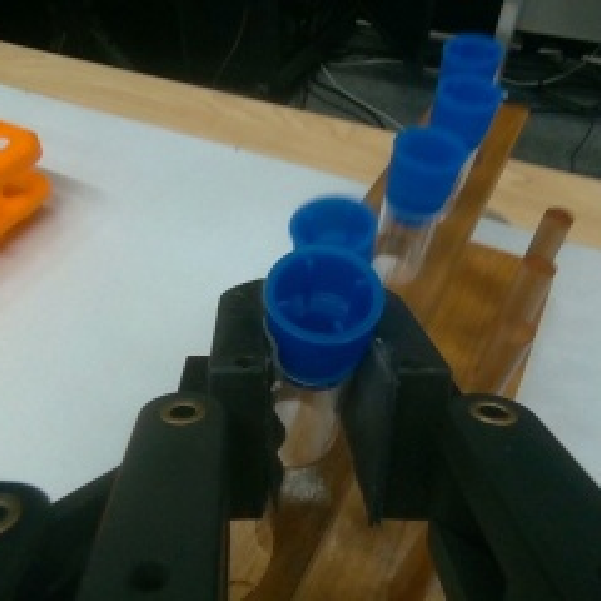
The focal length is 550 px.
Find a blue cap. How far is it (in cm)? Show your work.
Location: (324, 296)
Opposite edges: (323, 246), (323, 386)
Size in pixels = 386 - 246 = 140 px
Actual size ≈ 2.2 cm
Distance from the camera = focal length · actual size / size in pixels = 550 · 2.2 / 140 = 8.6 cm
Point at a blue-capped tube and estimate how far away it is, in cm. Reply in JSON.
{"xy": [431, 154], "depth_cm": 12.5}
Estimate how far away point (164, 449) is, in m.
0.064
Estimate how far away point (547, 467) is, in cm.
5.9
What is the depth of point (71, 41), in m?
1.437
